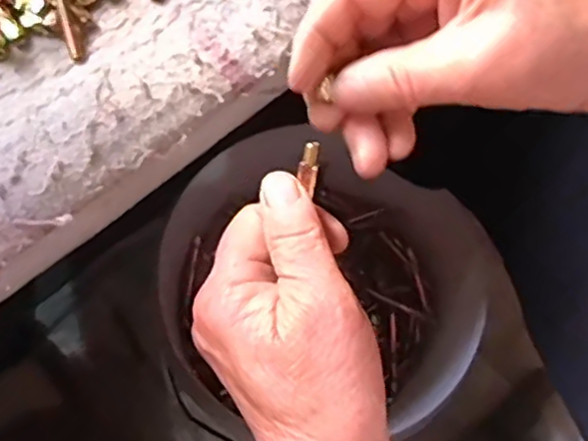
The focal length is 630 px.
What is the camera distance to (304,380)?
0.678ft

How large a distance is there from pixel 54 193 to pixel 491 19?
17.3 centimetres

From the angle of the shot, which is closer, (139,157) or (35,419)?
(139,157)

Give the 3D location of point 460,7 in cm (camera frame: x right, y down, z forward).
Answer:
(5.5, -7.0, 20.9)

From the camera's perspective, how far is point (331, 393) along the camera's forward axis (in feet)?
0.681

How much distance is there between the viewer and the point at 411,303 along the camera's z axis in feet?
1.957

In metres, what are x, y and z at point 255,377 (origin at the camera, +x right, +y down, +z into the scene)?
(-0.013, 0.051, 0.211)

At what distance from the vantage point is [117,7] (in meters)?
0.280

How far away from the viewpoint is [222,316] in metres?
0.220

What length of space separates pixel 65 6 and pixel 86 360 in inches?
19.54

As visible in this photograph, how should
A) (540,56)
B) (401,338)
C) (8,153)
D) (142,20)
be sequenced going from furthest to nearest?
(401,338), (142,20), (8,153), (540,56)

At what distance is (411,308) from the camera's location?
23.05 inches

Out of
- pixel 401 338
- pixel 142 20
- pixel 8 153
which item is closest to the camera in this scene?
pixel 8 153

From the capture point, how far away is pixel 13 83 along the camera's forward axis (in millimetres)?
262

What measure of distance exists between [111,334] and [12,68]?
50.3cm

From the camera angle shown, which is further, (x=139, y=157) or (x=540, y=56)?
(x=139, y=157)

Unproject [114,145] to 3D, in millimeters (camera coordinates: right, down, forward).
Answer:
(-74, -31, 255)

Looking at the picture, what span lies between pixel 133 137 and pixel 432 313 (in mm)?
397

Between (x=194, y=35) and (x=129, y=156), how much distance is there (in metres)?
0.061

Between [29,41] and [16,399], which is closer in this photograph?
[29,41]

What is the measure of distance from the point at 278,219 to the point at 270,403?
6.3 cm

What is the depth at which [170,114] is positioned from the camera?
0.858 feet

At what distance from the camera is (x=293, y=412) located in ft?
0.683
